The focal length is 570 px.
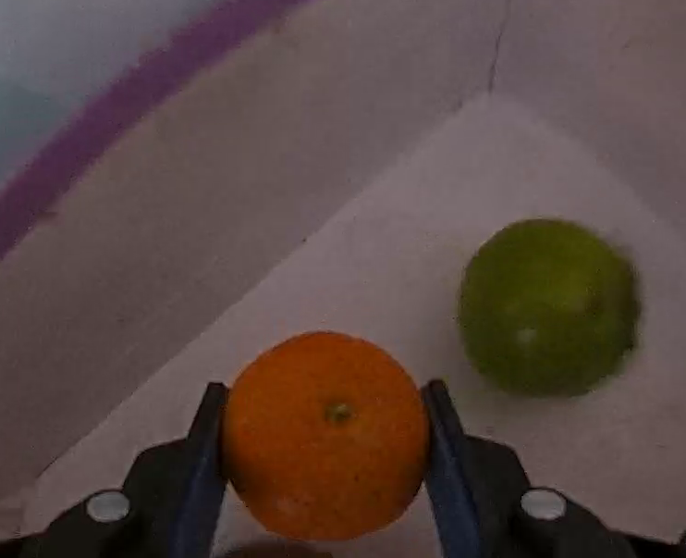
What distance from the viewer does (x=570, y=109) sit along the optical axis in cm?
23.1

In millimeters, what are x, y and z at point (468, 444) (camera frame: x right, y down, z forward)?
(22, 29, 94)

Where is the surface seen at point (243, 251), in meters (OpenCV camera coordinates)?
(-0.036, -0.010, 0.203)

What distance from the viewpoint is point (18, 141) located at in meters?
0.144

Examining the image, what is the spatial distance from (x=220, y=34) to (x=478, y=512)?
0.120m

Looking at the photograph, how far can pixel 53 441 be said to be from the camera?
0.190 meters

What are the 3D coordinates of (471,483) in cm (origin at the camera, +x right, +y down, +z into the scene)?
(2.0, 3.2, 8.4)

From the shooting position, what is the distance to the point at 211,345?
219mm

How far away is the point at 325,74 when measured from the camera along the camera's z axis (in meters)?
0.166

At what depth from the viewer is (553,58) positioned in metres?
0.216

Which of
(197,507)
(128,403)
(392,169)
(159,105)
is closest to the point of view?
(197,507)

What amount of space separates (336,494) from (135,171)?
0.310ft

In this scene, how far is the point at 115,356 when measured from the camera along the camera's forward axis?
0.187 m

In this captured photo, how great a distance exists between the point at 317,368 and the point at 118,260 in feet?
0.267

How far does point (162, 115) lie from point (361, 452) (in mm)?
93

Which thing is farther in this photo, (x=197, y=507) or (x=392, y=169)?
(x=392, y=169)

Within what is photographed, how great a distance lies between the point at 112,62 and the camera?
0.507 ft

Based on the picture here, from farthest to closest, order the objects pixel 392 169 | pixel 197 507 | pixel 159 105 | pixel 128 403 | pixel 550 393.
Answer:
1. pixel 392 169
2. pixel 128 403
3. pixel 550 393
4. pixel 159 105
5. pixel 197 507

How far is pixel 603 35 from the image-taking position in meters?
0.187

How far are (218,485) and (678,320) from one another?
20.2 cm

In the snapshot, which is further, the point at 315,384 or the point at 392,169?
the point at 392,169

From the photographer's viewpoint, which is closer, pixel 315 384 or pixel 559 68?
pixel 315 384

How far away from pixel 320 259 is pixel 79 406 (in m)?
0.111
